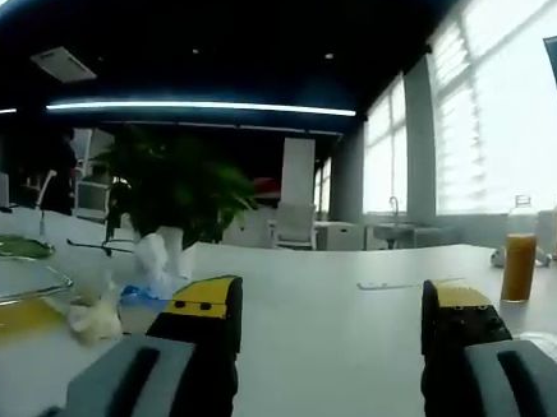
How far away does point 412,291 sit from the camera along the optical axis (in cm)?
61.6

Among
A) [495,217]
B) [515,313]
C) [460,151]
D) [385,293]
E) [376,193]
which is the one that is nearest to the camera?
[515,313]

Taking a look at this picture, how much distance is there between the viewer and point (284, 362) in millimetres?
309

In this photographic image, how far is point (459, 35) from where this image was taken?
159.1 centimetres

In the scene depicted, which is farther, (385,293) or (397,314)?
(385,293)

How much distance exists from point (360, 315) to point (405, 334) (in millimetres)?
123

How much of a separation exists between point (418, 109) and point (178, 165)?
109.06 inches

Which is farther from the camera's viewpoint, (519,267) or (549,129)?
(549,129)

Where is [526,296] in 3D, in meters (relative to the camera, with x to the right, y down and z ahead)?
(0.456, 0.199, 0.335)

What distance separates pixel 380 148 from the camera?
3759 mm

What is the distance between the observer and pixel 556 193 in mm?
852

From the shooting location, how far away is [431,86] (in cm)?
218.5

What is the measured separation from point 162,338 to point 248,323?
0.400m

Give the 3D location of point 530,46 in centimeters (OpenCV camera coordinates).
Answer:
(149.8, -93.3, 85.8)

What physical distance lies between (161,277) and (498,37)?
2.244 metres

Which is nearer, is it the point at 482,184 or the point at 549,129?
the point at 549,129

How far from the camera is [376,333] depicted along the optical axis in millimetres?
390

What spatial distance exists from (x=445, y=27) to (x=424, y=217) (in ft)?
6.314

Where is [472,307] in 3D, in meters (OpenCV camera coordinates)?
(0.065, 0.038, 0.073)

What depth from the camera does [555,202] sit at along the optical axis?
86.0cm

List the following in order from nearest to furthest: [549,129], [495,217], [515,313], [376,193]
1. [515,313]
2. [549,129]
3. [495,217]
4. [376,193]

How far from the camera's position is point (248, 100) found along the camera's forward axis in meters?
4.157

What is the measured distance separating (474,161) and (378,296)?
1669 millimetres
